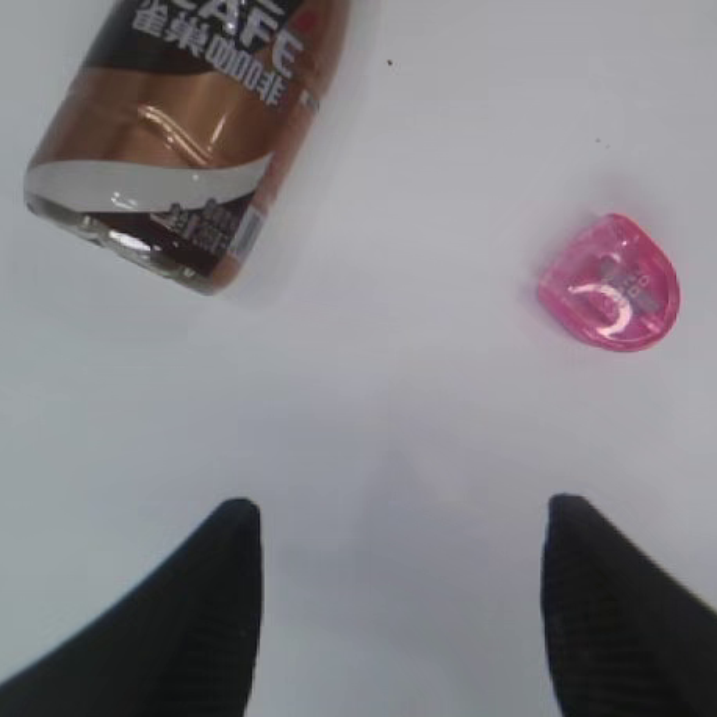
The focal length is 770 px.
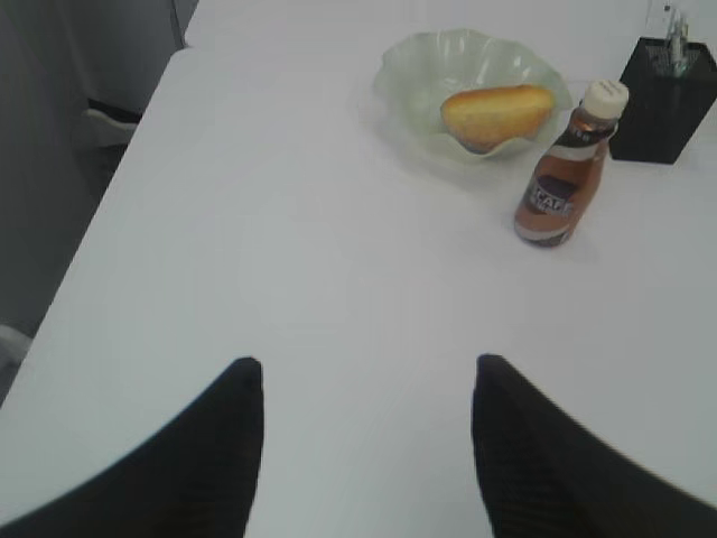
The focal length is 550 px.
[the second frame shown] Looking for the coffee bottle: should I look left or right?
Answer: right
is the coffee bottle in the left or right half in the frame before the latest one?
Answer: left
